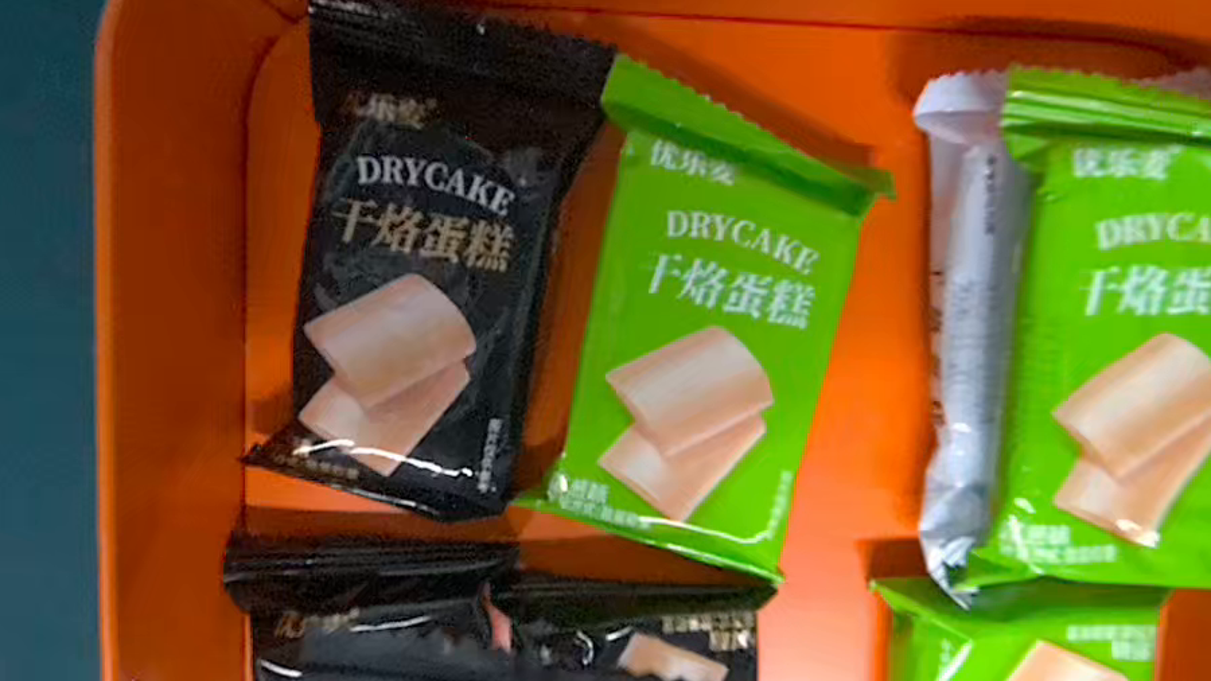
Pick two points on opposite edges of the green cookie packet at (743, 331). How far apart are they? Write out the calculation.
Actual size ≈ 4.2 cm
Endpoints: (594, 289), (828, 356)
Size in the image = √((828 − 594)² + (356 − 289)²) = 243 px
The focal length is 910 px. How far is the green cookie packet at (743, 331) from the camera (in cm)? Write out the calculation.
Distance = focal length × actual size ÷ size in the image = 910 × 4.2 ÷ 243 = 15.7 cm
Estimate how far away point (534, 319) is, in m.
0.156
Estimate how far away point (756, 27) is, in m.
0.160
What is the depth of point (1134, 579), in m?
0.145
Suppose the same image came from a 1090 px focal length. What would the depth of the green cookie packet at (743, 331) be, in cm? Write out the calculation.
Distance = focal length × actual size ÷ size in the image = 1090 × 4.2 ÷ 243 = 18.8 cm
